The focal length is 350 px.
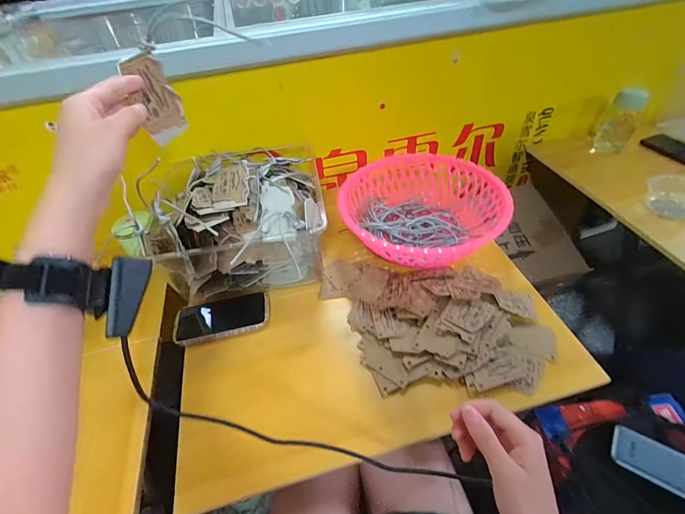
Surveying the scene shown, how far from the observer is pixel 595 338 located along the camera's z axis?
45.59 inches

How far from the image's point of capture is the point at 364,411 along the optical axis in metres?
0.48

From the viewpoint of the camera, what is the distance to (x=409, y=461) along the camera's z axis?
491 millimetres

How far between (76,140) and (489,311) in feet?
1.79

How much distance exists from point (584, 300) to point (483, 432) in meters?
1.24

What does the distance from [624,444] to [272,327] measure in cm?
51.2

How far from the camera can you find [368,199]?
751 mm

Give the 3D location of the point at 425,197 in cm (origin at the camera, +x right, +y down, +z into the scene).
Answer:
(18.7, -13.4, 78.0)

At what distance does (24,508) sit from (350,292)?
46.5 centimetres

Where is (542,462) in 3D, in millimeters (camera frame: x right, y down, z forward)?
(171, 175, 294)

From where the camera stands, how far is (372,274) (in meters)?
0.64

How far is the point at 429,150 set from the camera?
894 millimetres

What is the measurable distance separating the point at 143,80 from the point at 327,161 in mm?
527

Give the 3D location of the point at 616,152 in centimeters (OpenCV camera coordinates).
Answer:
(71.0, -26.9, 89.4)

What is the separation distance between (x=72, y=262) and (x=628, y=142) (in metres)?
1.18

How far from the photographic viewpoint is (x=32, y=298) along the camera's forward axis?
24.8 cm

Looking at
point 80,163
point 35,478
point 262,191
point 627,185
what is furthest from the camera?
point 627,185

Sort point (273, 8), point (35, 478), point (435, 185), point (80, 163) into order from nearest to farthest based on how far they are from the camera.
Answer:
point (35, 478)
point (80, 163)
point (435, 185)
point (273, 8)

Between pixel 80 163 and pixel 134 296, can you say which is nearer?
pixel 80 163

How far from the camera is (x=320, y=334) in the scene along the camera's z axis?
22.46 inches

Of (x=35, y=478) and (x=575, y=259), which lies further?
(x=575, y=259)

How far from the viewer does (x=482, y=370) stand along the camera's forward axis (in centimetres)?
49.3
